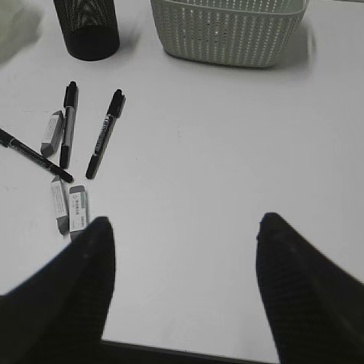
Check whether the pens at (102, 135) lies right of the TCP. No.
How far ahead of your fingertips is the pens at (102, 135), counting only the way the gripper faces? 29.7 centimeters.
